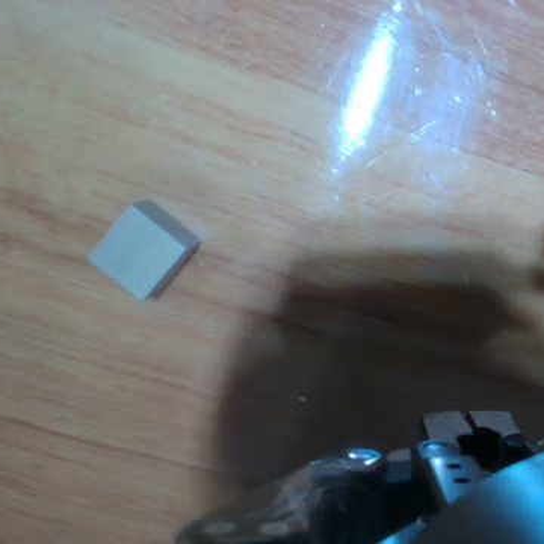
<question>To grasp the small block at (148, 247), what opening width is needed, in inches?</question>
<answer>about 1.2 in</answer>
